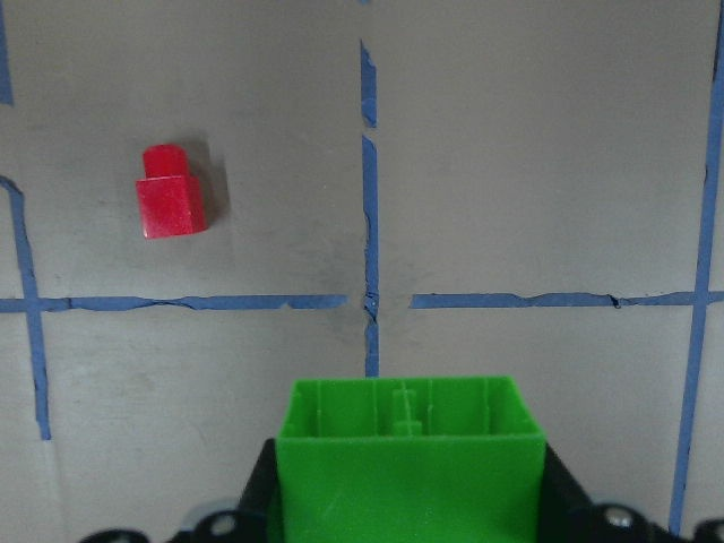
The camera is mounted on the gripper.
### Quick one: depth of the spot at column 281, row 347 (millimetres)?
Its depth is about 378 mm.

### Compute the norm of the vector from the spot at column 451, row 457 to the spot at column 167, row 475. Report lengths in millimetres.
Around 340 mm, point to point.

### The spot at column 229, row 527 and the spot at column 13, row 55: how much farther off is the second one (millimetres)?
That's about 232 mm.

### The spot at column 451, row 457 and the spot at column 2, row 361: which one is nearer to the camera?
Going with the spot at column 451, row 457.

### In this picture, how far from the camera is the spot at column 600, row 307 (millimetres)?
Approximately 379 mm.

### How far away does the spot at column 167, row 475 sit from the point where this was shot (millimetres)?
It's about 395 mm away.

### Estimate, in the real 3D scene, the distance from the spot at column 2, row 361 to the spot at column 13, row 55. Report lengths in millimetres.
It's about 210 mm.

### If you measured straight from the spot at column 281, row 347 to the spot at column 229, row 527 with a ruler, what would you get (millimetres)?
275 mm or so.

